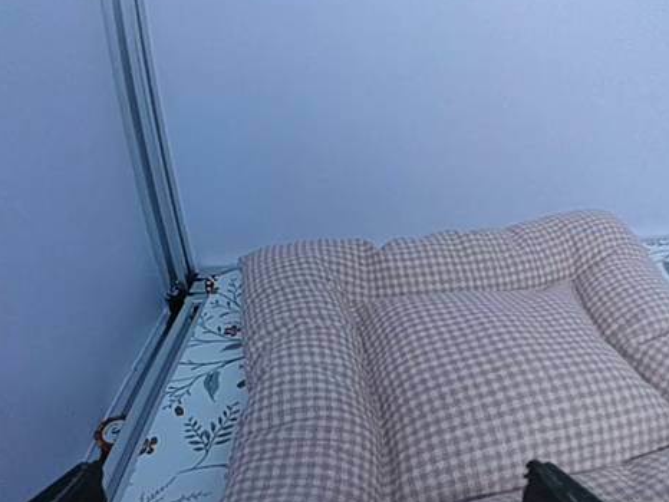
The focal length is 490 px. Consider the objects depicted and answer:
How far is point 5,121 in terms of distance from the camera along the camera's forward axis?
0.866 ft

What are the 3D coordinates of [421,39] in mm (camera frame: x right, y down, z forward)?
(81, -195, 419)

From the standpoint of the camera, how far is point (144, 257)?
0.459 m

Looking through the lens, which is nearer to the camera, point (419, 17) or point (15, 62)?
point (15, 62)

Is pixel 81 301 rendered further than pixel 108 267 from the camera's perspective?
No

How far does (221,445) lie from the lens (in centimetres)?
28.6

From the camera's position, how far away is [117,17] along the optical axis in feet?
1.298

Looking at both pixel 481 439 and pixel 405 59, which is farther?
pixel 405 59

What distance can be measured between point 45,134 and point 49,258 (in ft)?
0.304

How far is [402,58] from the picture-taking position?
42.7 centimetres

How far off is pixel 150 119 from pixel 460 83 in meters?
0.302

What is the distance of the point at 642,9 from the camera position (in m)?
0.387

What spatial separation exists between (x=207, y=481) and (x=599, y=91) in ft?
1.583

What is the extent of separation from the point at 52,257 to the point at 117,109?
0.563 ft

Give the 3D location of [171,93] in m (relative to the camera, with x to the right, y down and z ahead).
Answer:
(-0.160, -0.155, 0.448)

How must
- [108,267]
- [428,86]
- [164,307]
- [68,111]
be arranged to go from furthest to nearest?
[164,307]
[428,86]
[108,267]
[68,111]

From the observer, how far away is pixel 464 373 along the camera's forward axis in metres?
0.251

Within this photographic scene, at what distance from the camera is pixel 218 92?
0.447 m

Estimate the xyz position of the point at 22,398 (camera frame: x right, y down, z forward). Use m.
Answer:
(-0.203, 0.097, 0.265)

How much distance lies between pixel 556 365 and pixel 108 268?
1.160 ft

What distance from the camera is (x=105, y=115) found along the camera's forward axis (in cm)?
39.8

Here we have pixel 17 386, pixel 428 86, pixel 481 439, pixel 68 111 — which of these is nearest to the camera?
pixel 481 439

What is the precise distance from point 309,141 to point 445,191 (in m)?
0.144
